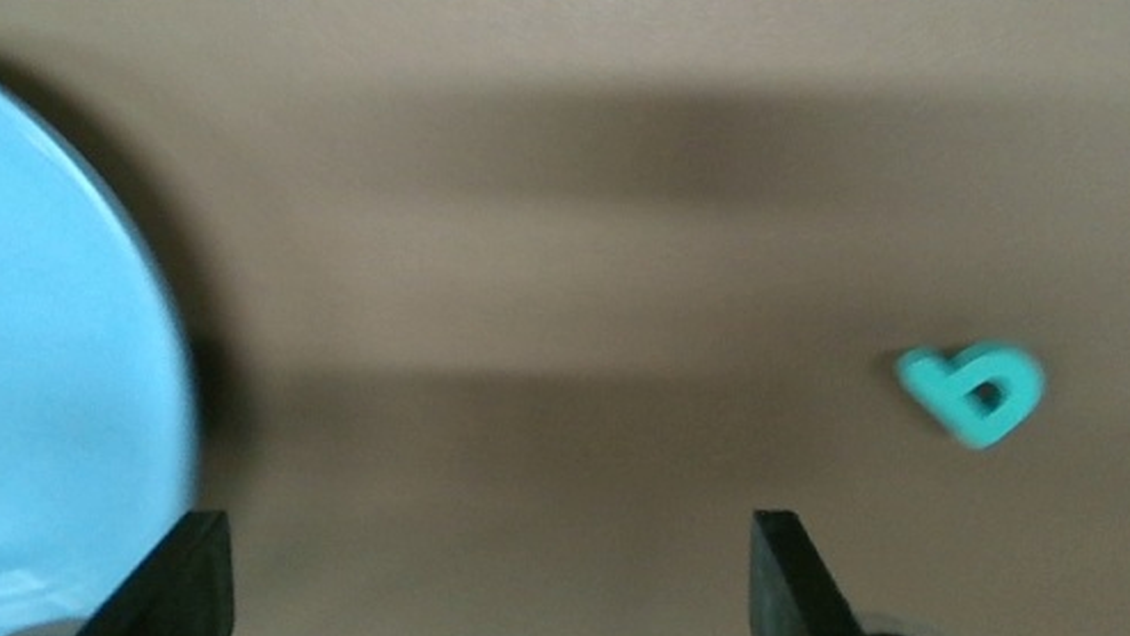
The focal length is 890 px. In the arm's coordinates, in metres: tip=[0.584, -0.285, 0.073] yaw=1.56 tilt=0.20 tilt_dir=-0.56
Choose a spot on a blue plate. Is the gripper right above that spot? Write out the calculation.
Blue plate: at (5, 412)
Going straight down, the gripper lands at: (542, 346)
Error right in the picture ≈ -0.157 m
Error up in the picture ≈ -0.023 m
Picture right, in the arm's axes = (cos(yaw), sin(yaw)) = (cos(1.56), sin(1.56)) = (0.011, 1.000)
Picture up, in the arm's axes = (-sin(yaw), cos(yaw)) = (-1.000, 0.011)
Move = error right * picture right + error up * picture up = -0.157 * (0.011, 1.000) + (-0.023) * (-1.000, 0.011) = (0.021, -0.157) m
Target = tip + move = (0.584, -0.285) + (0.021, -0.157) = (0.605, -0.442) m
Length of the move = sqrt(0.021^2 + (-0.157)^2) = 0.158 m
Lined up (within 0.02 m)? 0.158 >= 0.02, so no
